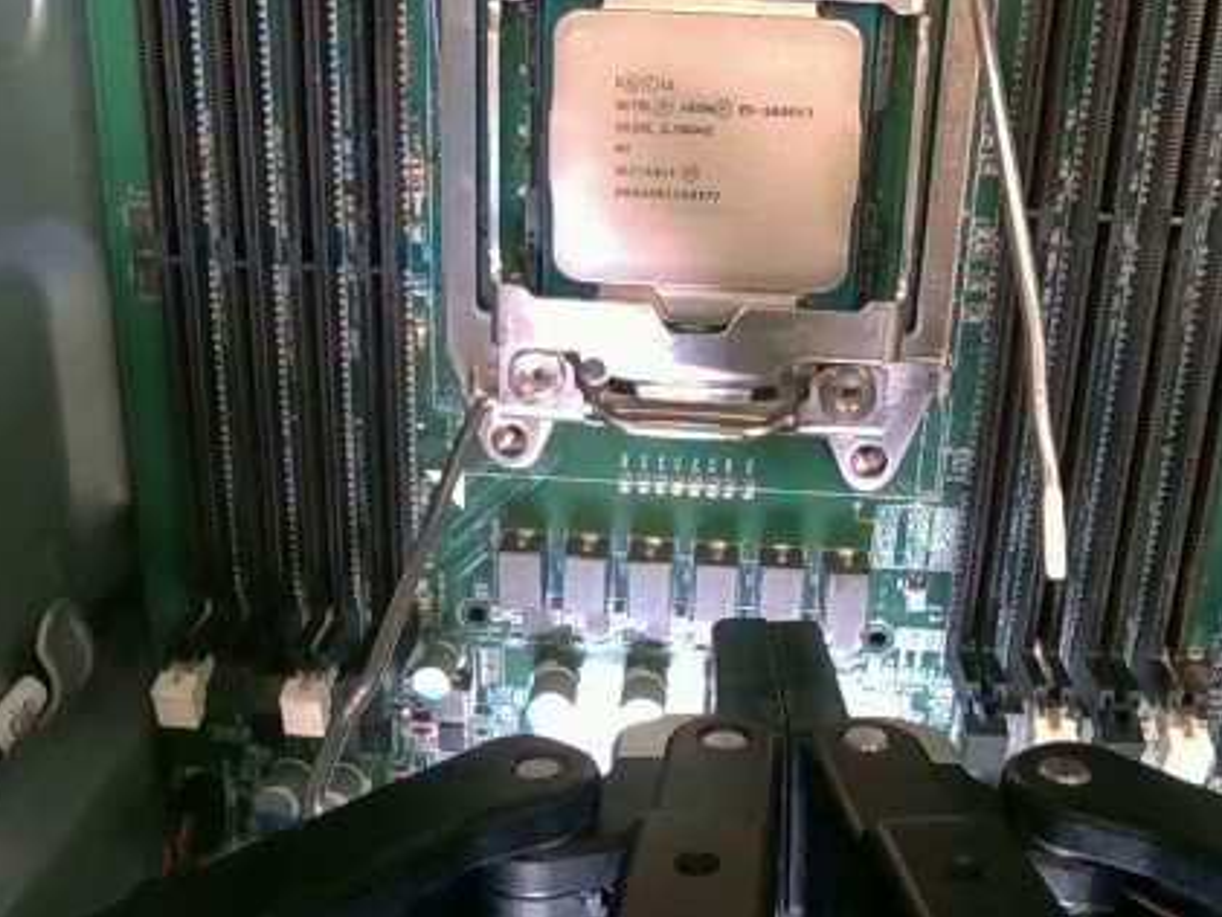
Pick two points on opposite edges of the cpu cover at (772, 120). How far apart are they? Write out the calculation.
True span ~ 8.0 cm
Opposite edges: (440, 126), (1006, 116)
Span in the image = sqrt((1006 - 440)**2 + (126 - 116)**2) = 566 px
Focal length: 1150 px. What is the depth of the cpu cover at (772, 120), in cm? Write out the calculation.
Distance from the camera = focal length * true span / span in the image = 1150 * 8.0 / 566 = 16.3 cm
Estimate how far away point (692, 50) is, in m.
0.154
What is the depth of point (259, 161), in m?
0.166
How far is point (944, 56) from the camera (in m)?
0.156
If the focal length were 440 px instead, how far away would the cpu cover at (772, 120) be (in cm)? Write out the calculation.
Distance from the camera = focal length * true span / span in the image = 440 * 8.0 / 566 = 6.2 cm
